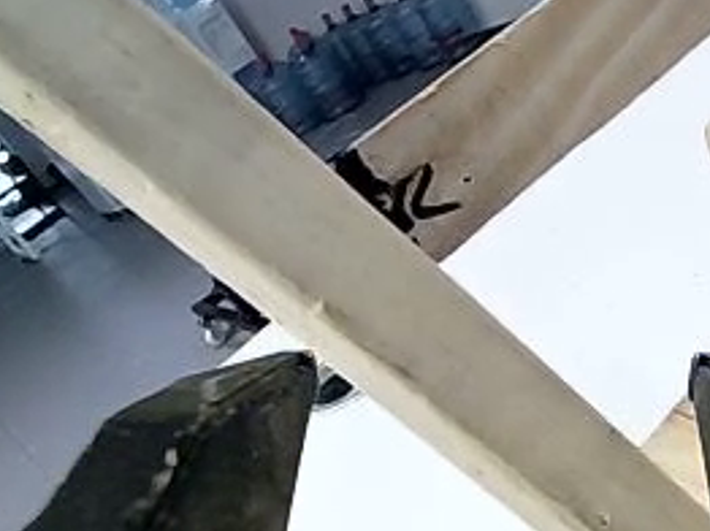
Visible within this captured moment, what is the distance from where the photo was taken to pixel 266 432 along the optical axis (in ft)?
0.287

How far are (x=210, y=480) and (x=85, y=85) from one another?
2.12 inches

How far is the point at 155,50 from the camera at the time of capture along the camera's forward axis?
109mm

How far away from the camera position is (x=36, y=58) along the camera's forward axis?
105mm

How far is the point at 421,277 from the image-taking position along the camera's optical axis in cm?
11.6

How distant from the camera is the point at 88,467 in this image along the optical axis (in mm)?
72

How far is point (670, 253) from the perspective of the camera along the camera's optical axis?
0.324 m

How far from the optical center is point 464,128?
13.6 cm

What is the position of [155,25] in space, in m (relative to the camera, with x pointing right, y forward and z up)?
(-0.024, 0.110, 0.029)

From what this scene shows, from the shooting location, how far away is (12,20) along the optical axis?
0.343 ft

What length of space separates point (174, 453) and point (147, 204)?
0.146 ft

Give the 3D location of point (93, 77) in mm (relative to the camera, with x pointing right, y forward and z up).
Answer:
(-30, 106, 22)

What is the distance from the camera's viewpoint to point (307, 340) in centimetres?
11.5

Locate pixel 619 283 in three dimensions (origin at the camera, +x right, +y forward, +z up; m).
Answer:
(0.110, 0.329, -0.007)
